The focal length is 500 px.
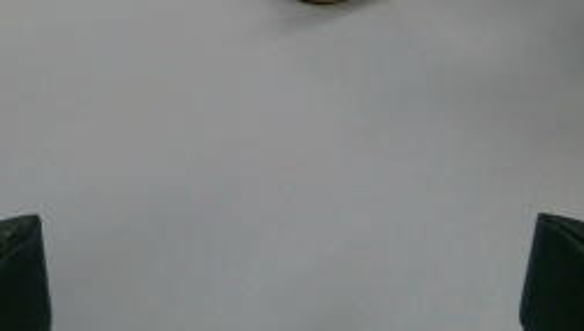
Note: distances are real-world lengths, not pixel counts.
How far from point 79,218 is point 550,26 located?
314mm

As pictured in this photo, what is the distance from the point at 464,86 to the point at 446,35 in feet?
0.186

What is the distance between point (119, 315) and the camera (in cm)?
14.6

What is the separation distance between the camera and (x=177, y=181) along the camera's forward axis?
193 mm

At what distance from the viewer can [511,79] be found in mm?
289

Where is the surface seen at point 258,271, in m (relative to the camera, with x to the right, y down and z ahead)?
(-0.012, 0.036, 0.167)

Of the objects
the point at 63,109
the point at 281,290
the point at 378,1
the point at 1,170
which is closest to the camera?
the point at 281,290

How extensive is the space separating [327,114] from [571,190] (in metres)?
0.107

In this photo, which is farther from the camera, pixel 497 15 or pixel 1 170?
pixel 497 15

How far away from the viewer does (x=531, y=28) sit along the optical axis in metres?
0.342

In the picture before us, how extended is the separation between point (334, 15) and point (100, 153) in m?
0.182

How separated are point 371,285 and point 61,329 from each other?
100mm

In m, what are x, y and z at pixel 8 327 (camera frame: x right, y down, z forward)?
(-0.043, 0.025, 0.070)

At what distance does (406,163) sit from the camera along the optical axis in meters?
0.222

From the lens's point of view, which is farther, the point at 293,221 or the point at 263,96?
the point at 263,96

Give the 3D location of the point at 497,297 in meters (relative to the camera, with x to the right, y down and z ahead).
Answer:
(0.068, 0.045, 0.175)

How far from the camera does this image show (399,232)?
0.625 ft

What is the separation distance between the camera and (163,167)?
198 millimetres

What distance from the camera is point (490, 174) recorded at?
8.83 inches

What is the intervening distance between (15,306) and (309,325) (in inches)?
3.91

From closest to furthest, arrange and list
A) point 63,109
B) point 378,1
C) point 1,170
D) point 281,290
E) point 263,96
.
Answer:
1. point 281,290
2. point 1,170
3. point 63,109
4. point 263,96
5. point 378,1

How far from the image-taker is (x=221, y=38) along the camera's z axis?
0.282 metres
